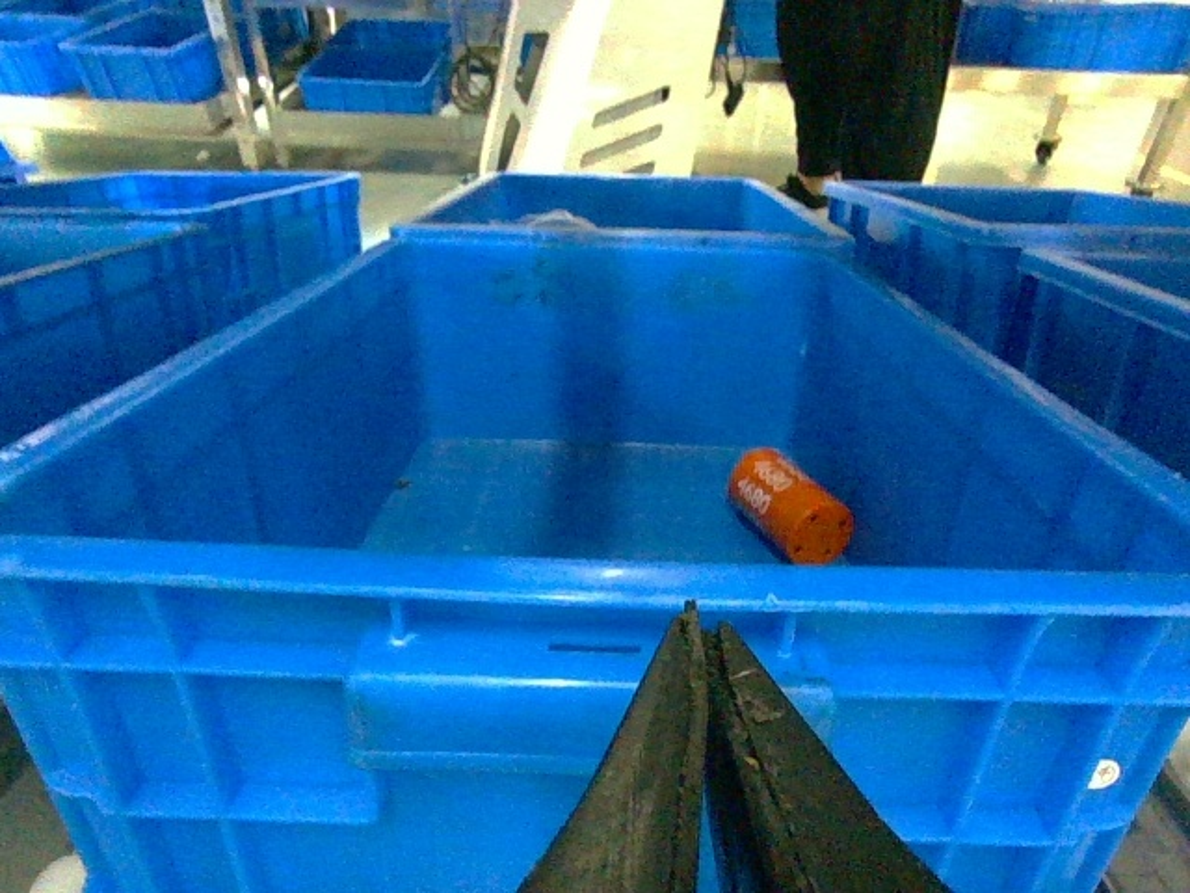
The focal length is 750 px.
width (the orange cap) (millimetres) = 46
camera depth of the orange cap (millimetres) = 439
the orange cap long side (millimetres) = 85
